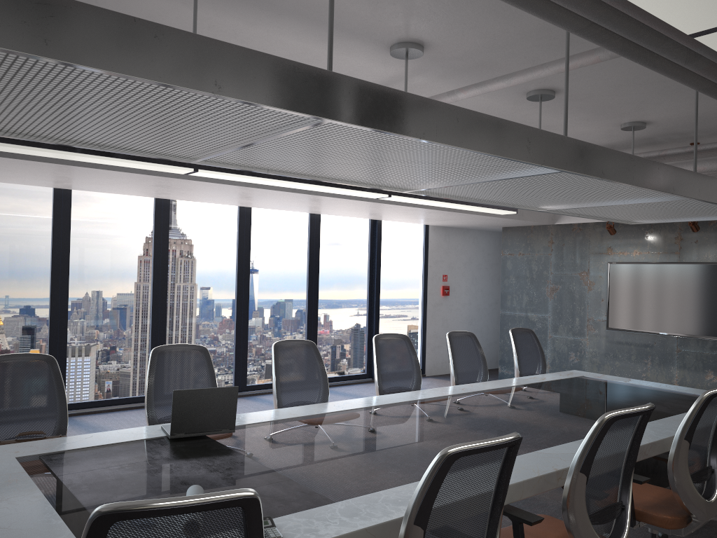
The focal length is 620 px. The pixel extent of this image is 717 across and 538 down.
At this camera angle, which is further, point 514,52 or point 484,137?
point 514,52

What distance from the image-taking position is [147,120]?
2.63 meters

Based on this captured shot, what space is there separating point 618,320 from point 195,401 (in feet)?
22.4

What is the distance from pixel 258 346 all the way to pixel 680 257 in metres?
5.74

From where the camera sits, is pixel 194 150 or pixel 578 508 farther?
pixel 194 150

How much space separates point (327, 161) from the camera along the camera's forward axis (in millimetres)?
3481

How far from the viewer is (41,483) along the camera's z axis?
2.68 meters

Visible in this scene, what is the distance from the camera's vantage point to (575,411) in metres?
4.45

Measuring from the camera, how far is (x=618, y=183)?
4000 millimetres

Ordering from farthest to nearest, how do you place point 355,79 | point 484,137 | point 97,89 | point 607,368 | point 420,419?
point 607,368
point 420,419
point 484,137
point 355,79
point 97,89

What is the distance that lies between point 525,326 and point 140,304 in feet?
19.2

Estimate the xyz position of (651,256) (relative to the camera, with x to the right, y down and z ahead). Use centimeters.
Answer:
(395, -17, 837)

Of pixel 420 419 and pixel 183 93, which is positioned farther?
pixel 420 419

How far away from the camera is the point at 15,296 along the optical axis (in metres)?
6.73

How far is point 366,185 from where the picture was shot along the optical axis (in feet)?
14.1

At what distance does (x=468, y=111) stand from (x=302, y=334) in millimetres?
6454

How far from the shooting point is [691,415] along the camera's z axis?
316cm

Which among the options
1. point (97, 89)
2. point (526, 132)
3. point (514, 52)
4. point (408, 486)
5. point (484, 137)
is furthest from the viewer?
point (514, 52)

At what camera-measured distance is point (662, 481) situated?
5053 mm

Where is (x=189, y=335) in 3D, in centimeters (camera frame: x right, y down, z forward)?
(-217, 85, 797)

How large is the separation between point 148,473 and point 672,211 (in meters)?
4.81

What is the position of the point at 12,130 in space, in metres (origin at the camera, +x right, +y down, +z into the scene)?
(-1.61, -0.65, 2.90)

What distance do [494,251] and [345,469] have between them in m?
9.06
